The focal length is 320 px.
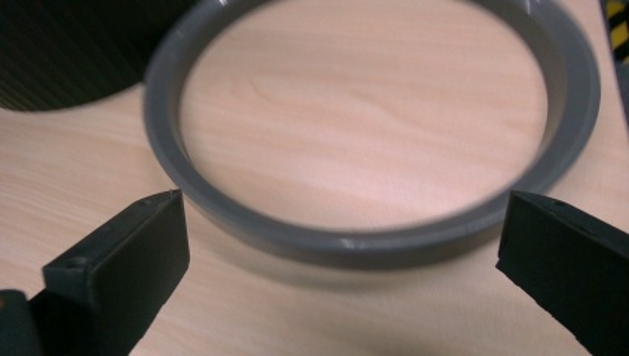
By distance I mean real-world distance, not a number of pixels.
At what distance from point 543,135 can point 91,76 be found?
0.270 meters

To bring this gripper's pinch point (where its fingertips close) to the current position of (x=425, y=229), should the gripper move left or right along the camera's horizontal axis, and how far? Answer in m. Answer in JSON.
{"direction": "right", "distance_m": 0.035}

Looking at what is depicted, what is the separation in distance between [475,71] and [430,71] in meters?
0.027

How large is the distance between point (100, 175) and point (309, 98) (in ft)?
0.430

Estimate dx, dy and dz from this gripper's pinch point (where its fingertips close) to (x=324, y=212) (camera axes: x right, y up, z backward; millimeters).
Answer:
(-4, -11, -47)

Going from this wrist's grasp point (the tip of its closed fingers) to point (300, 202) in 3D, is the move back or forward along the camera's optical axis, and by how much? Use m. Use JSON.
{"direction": "forward", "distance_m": 0.051}

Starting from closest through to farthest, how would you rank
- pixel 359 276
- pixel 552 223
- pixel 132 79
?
pixel 552 223 → pixel 359 276 → pixel 132 79

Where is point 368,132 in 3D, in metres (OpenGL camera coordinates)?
(0.031, 0.025, -0.183)

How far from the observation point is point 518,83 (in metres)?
0.192

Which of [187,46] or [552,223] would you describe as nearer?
[552,223]

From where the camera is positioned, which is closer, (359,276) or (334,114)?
(359,276)

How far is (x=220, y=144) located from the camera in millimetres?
189

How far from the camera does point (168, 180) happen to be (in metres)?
0.179

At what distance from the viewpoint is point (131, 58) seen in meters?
0.216

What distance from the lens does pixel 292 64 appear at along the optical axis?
0.221 metres

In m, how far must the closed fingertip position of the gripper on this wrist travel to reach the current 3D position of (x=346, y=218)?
0.047

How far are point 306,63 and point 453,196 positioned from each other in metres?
0.130

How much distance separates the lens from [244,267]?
0.149 metres

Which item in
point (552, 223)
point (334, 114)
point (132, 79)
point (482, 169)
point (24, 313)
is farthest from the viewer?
point (132, 79)

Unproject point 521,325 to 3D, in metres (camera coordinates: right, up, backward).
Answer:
(0.082, -0.059, -0.127)

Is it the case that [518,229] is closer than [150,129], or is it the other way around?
[518,229]

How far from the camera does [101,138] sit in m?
0.201

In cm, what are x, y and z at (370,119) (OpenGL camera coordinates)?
(3.3, 3.4, -18.8)

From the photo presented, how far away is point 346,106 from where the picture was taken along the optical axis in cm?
19.5

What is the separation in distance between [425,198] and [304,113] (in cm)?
8.6

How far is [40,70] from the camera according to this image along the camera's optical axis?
0.188 meters

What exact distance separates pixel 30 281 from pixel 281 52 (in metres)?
0.194
